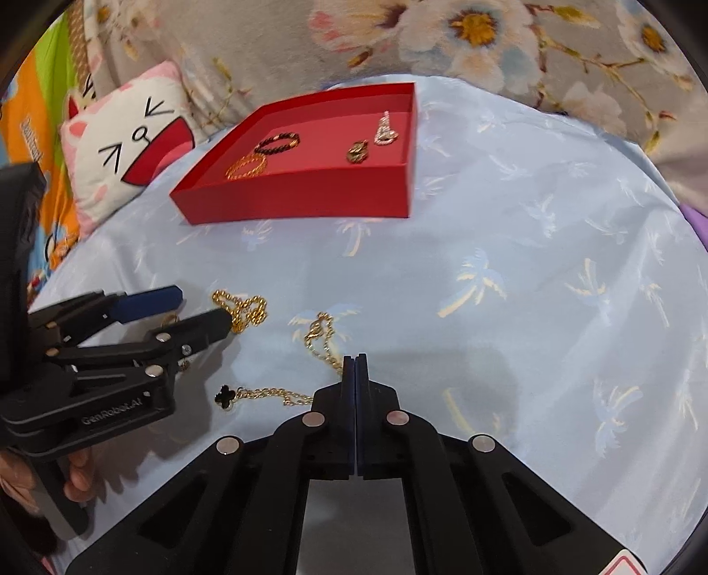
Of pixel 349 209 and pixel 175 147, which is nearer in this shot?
pixel 349 209

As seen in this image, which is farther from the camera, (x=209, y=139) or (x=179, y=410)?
(x=209, y=139)

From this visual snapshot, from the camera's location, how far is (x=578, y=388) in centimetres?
10.3

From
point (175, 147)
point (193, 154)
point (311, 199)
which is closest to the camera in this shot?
point (311, 199)

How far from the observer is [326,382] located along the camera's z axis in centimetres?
13.2

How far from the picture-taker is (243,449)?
64 millimetres

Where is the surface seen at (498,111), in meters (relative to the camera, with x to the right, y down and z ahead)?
(0.194, -0.253, 0.270)

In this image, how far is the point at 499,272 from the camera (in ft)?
0.519

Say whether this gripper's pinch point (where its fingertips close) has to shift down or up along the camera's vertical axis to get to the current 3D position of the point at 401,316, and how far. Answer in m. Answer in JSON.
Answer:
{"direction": "up", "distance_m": 0.026}

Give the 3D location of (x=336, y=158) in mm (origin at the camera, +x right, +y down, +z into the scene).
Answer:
(-22, -155, 276)

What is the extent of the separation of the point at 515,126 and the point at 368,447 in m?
0.371

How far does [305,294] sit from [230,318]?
50 millimetres

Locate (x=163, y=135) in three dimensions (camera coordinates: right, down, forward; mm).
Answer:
(-406, -343, 394)

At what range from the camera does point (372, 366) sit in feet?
0.443

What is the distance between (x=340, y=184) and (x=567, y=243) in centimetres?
18.2

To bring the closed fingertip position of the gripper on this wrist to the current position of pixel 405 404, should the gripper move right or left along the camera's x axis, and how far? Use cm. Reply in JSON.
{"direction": "right", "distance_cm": 2.2}

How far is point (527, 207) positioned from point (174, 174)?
0.562 metres

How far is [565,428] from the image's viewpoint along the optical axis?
0.304ft

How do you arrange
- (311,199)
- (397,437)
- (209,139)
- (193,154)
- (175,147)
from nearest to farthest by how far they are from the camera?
(397,437) < (311,199) < (193,154) < (175,147) < (209,139)

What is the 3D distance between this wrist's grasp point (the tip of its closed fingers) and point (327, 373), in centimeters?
1.7

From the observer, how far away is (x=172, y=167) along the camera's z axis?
411 mm

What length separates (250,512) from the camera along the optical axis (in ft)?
0.137

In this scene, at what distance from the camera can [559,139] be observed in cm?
22.2

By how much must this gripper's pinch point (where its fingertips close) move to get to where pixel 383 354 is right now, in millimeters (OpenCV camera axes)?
(13, -7, 9)

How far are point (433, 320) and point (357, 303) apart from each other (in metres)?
0.046

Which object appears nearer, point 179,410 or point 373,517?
point 373,517

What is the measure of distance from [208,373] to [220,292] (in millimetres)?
65
